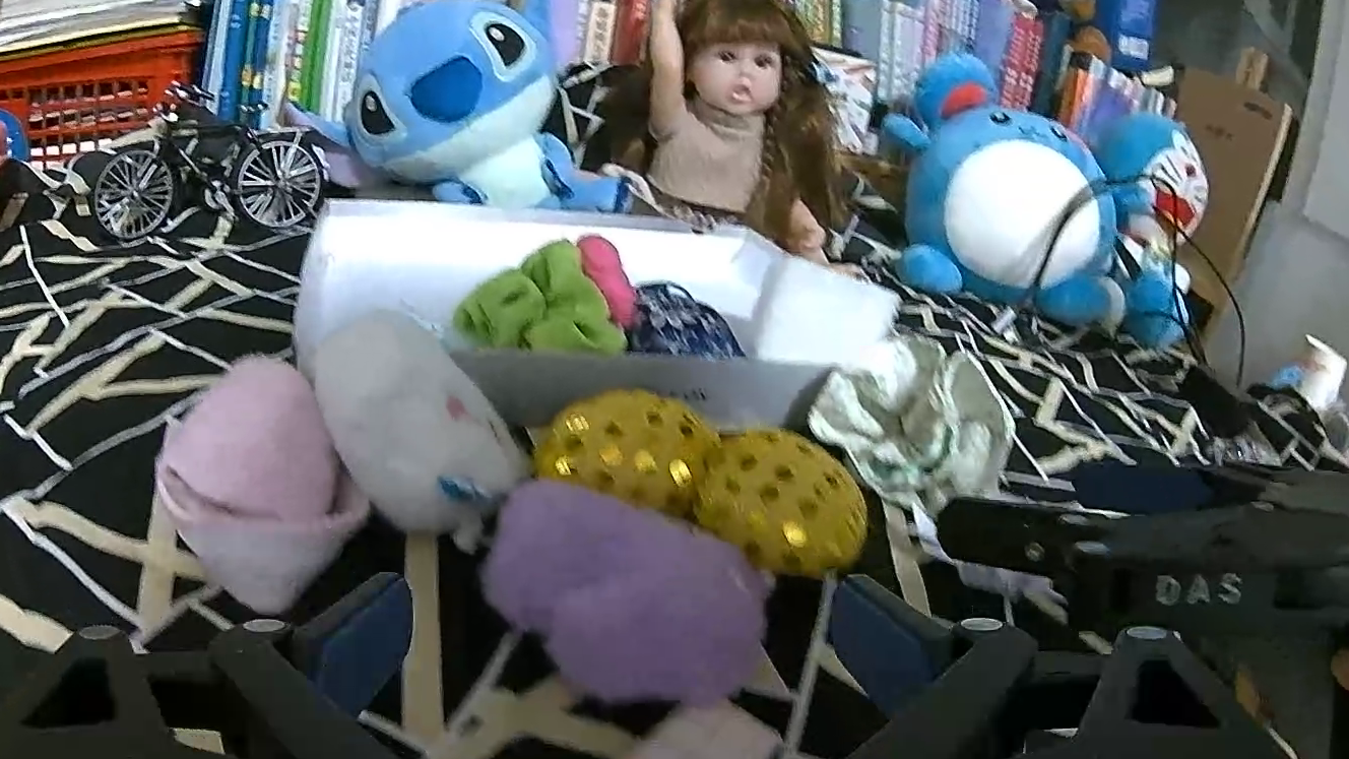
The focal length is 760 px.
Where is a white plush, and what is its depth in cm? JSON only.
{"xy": [420, 421], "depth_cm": 20.2}
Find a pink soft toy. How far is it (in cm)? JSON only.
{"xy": [257, 471], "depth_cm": 18.4}
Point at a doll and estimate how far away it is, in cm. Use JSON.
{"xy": [734, 116], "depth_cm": 53.7}
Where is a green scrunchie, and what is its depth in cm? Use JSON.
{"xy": [531, 309], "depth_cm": 31.7}
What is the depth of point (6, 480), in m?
0.20
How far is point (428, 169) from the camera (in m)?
0.48
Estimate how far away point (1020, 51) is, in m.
0.73
